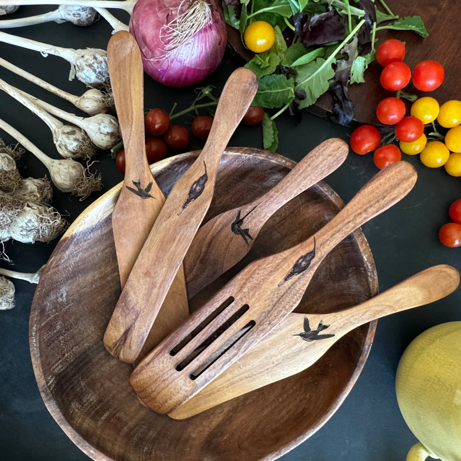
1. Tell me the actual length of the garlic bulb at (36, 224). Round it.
5 cm.
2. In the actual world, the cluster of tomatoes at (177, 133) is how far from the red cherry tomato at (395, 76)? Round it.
I get 19 cm.
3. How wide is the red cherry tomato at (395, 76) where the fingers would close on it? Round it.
roughly 3 cm
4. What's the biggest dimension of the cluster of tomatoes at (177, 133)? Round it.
Around 13 cm long.
